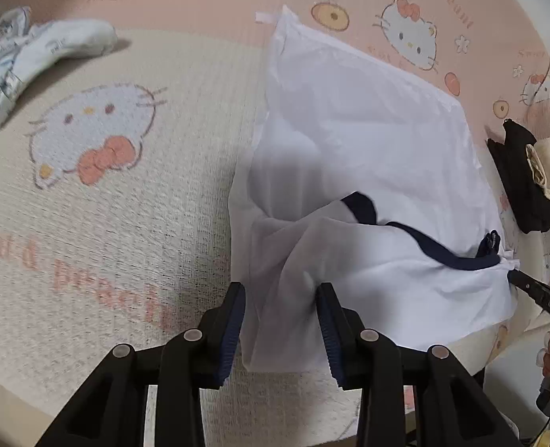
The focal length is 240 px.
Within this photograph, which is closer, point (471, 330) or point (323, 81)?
point (471, 330)

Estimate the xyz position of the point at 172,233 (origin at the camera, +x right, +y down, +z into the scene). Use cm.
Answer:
(-5.8, 0.6, 13.1)

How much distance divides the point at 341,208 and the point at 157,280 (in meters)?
0.114

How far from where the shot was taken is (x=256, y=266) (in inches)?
5.23

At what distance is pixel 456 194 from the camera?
231mm

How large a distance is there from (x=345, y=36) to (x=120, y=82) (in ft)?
1.101

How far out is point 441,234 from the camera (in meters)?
0.192

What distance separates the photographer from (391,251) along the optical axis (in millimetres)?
126

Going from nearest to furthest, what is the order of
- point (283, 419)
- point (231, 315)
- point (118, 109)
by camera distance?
point (231, 315) < point (283, 419) < point (118, 109)

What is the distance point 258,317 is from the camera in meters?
0.123

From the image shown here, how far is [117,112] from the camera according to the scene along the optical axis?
147 mm

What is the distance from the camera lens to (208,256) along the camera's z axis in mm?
133

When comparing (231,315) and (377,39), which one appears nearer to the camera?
(231,315)

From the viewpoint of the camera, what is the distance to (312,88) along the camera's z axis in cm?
21.6

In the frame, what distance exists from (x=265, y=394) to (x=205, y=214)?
0.112 meters

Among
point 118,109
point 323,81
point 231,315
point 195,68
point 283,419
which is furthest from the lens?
point 323,81

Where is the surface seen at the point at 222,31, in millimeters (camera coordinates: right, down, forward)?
(-66, -235, 225)

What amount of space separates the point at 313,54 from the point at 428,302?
0.291 metres

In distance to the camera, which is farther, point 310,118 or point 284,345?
point 310,118

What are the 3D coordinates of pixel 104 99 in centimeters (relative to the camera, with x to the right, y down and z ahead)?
(-14.4, -10.4, 14.8)

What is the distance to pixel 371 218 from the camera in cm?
14.0

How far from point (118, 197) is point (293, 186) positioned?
11.5cm

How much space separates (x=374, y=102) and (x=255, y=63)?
0.141 meters
